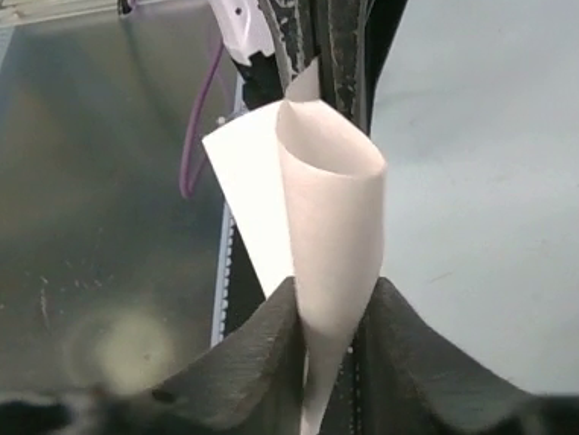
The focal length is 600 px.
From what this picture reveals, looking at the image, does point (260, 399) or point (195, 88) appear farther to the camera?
point (195, 88)

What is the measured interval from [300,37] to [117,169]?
1.947ft

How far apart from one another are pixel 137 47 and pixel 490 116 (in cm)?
45.1

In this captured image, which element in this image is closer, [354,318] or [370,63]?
[354,318]

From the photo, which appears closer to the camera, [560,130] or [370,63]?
[370,63]

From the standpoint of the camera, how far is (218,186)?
0.635 m

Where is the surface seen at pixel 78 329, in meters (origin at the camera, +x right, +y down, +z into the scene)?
(-0.204, 0.108, 0.594)

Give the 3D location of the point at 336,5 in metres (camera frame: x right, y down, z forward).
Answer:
(0.009, -0.042, 0.118)

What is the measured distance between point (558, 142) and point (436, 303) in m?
0.204

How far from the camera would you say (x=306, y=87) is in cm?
11.8

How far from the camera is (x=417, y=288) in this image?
0.525 meters

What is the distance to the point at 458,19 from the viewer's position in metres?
0.664

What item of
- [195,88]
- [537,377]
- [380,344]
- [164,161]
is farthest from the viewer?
[195,88]

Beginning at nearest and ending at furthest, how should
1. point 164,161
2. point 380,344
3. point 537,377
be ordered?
point 380,344, point 537,377, point 164,161

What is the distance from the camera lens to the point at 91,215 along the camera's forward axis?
660 millimetres

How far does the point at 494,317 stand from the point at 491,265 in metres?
0.049

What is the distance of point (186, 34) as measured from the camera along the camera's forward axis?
0.765 meters

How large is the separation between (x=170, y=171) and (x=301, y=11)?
557 millimetres

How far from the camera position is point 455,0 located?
0.678m

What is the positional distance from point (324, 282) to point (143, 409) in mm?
79

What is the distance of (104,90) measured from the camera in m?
0.751

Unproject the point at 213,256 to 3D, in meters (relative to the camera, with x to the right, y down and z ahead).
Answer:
(-0.074, 0.038, 0.594)

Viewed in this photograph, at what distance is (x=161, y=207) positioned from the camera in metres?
0.640
